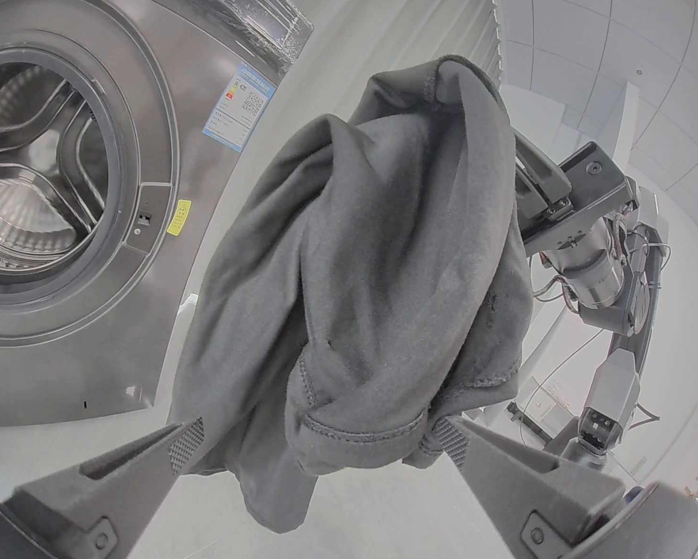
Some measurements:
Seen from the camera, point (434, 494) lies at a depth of 67.5 cm.
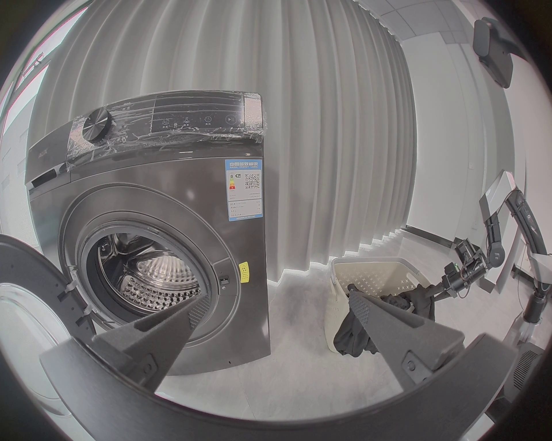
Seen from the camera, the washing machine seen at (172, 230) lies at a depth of 23.6 cm.
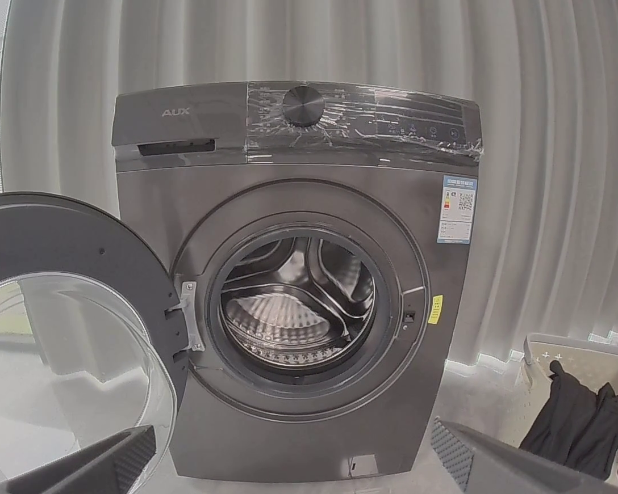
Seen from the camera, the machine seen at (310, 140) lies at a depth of 41.3 cm.
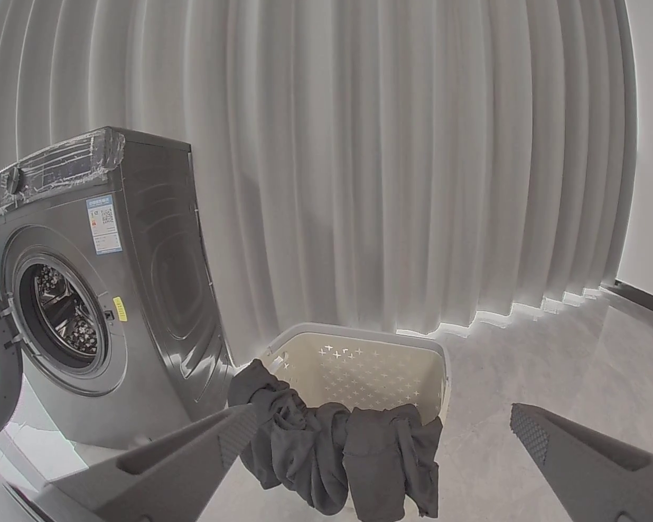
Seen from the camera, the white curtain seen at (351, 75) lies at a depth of 82.3 cm.
